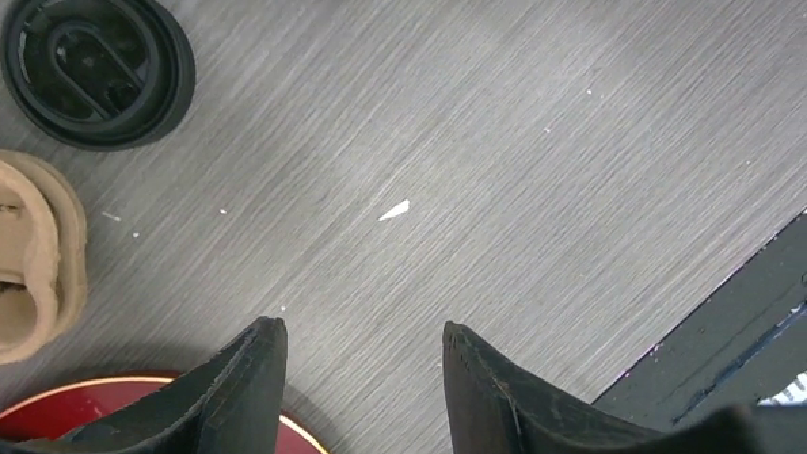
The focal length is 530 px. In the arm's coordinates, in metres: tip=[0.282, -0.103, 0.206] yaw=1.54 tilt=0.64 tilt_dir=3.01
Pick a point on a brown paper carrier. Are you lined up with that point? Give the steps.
Brown paper carrier: at (0, 274)
Going straight down, the gripper lands at: (341, 220)
Error right in the image ~ -0.192 m
Error up in the image ~ -0.024 m
Image right, in the arm's axes = (cos(yaw), sin(yaw)) = (cos(1.54), sin(1.54)) = (0.031, 1.000)
Image up, in the arm's axes = (-sin(yaw), cos(yaw)) = (-1.000, 0.031)
Move = error right * image right + error up * image up = -0.192 * (0.031, 1.000) + (-0.024) * (-1.000, 0.031) = (0.018, -0.193) m
New position = tip + move = (0.282, -0.103) + (0.018, -0.193) = (0.300, -0.296) m
Distance to move = sqrt(0.018**2 + (-0.193)**2) = 0.194 m
Lined up (within 0.02 m)? 0.194 >= 0.02, so no
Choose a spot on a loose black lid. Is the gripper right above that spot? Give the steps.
Loose black lid: at (95, 60)
Going straight down, the gripper lands at: (341, 220)
Error right in the image ~ -0.124 m
Error up in the image ~ 0.088 m
Image right, in the arm's axes = (cos(yaw), sin(yaw)) = (cos(1.54), sin(1.54)) = (0.031, 1.000)
Image up, in the arm's axes = (-sin(yaw), cos(yaw)) = (-1.000, 0.031)
Move = error right * image right + error up * image up = -0.124 * (0.031, 1.000) + 0.088 * (-1.000, 0.031) = (-0.092, -0.121) m
New position = tip + move = (0.282, -0.103) + (-0.092, -0.121) = (0.190, -0.224) m
Distance to move = sqrt((-0.092)**2 + (-0.121)**2) = 0.152 m
Lined up (within 0.02 m)? 0.152 >= 0.02, so no
